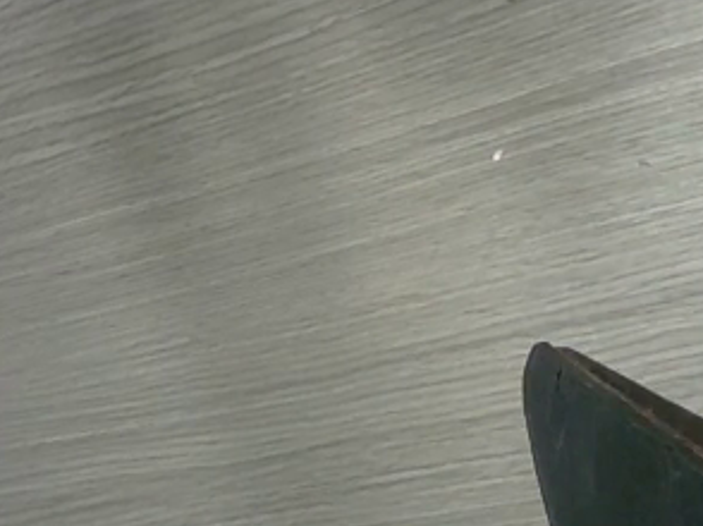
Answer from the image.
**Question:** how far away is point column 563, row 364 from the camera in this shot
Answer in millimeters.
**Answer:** 135 millimeters

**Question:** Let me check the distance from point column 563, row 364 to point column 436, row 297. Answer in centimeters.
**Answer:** 15.8 centimeters

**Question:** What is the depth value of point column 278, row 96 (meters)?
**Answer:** 0.280 meters

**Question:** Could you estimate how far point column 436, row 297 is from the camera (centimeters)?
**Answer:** 29.3 centimeters

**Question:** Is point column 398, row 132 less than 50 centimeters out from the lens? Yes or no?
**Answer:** yes

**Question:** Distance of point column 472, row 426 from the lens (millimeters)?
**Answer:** 306 millimeters

